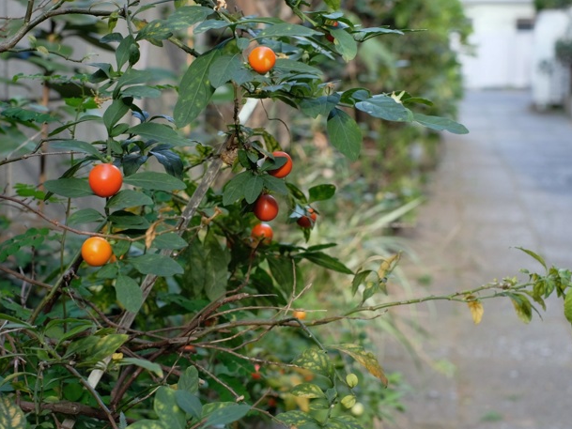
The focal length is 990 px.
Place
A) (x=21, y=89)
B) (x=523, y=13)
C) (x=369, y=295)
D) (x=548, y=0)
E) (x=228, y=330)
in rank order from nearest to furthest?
(x=369, y=295) < (x=228, y=330) < (x=21, y=89) < (x=548, y=0) < (x=523, y=13)

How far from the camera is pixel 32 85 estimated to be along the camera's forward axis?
3179 millimetres

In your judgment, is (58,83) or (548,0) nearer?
(58,83)

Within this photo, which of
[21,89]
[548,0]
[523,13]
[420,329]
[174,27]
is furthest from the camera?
[523,13]

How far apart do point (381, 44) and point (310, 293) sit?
304cm

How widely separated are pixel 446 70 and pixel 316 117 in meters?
7.44

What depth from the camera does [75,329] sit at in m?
1.38

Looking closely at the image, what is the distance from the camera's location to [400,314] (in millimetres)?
5025

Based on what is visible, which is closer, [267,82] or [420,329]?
[267,82]

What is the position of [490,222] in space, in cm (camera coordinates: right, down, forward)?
(170, 6, 825)

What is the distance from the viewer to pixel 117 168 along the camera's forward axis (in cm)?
133

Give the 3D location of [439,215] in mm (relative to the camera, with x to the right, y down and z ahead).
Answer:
(1297, 8, 8398)

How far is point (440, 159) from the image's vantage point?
460 inches

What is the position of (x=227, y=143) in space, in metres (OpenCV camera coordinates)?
(-0.09, -0.11, 1.54)

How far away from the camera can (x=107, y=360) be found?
1.42 meters

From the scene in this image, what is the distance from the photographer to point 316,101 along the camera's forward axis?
1.43 meters

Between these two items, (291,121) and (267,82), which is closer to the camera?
(267,82)

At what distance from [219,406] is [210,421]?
36 mm

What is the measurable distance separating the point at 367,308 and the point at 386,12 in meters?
5.21

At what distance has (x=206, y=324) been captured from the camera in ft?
5.75

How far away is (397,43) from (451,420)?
3.81m

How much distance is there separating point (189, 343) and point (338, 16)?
0.55m

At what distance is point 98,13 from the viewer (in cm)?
153
